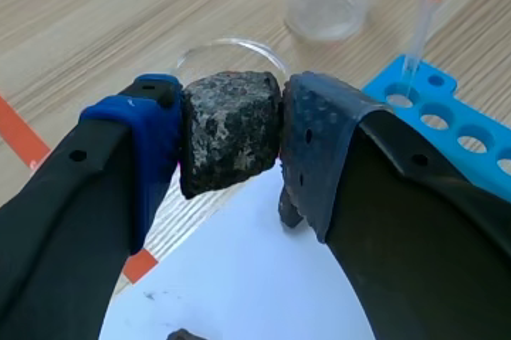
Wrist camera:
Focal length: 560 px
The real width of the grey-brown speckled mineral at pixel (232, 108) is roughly 25 mm.
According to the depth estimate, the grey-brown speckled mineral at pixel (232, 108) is 136 mm from the camera.
